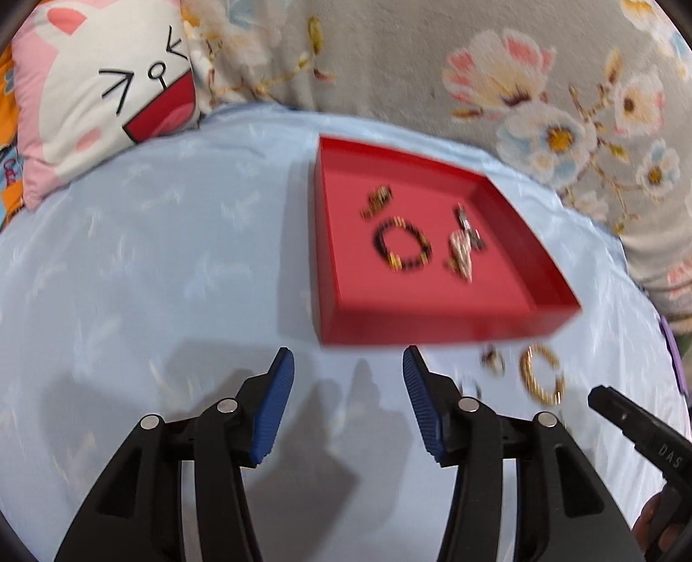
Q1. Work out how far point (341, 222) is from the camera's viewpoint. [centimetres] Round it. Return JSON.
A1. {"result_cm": 26}

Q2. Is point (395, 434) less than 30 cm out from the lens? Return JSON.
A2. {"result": true}

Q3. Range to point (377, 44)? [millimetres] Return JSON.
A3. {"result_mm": 315}

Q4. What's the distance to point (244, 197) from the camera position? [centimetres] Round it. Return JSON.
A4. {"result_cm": 26}

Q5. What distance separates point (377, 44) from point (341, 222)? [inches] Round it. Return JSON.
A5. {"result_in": 13}

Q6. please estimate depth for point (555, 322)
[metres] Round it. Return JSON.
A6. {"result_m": 0.20}

